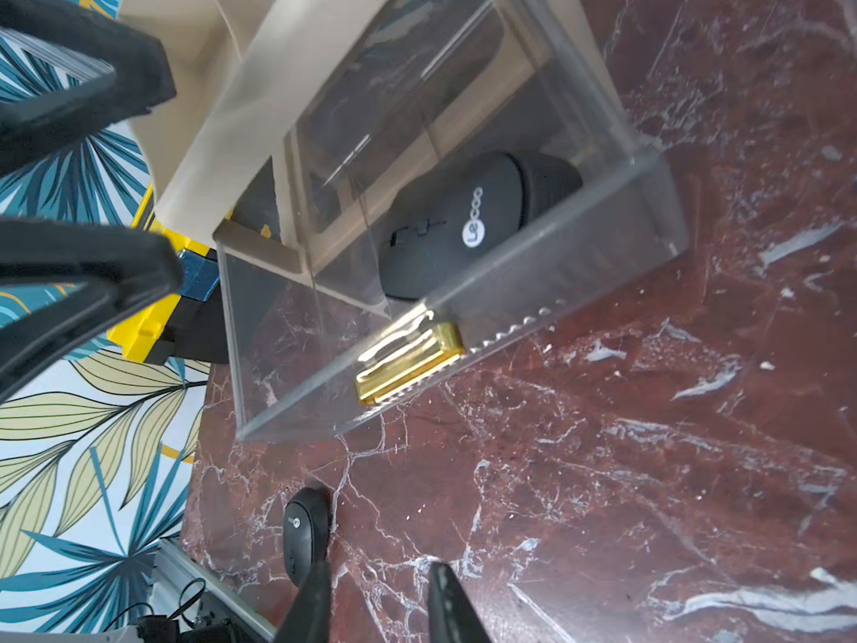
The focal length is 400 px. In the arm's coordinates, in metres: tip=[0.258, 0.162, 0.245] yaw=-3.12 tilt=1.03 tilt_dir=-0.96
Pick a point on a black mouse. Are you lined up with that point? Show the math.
Black mouse: pixel (467, 205)
Where the gripper would land, going straight down: (627, 533)
Error right in the picture ≈ 0.009 m (measured in the arm's xy plane; from this camera angle, the point appears left of the landing spot)
Error up in the picture ≈ 0.119 m
Picture right, in the arm's axes = (cos(yaw), sin(yaw)) = (cos(-3.12), sin(-3.12)) = (-1.000, -0.022)
Picture up, in the arm's axes = (-sin(yaw), cos(yaw)) = (0.022, -1.000)
Move = error right · picture right + error up · picture up = 0.009 · (-1.000, -0.022) + 0.119 · (0.022, -1.000) = (-0.006, -0.119) m
Goal = tip + move = (0.258, 0.162) + (-0.006, -0.119) = (0.252, 0.043) m
Distance to move = √((-0.006)² + (-0.119)²) = 0.119 m
Lined up (within 0.02 m)? 0.119 ≥ 0.02, so no
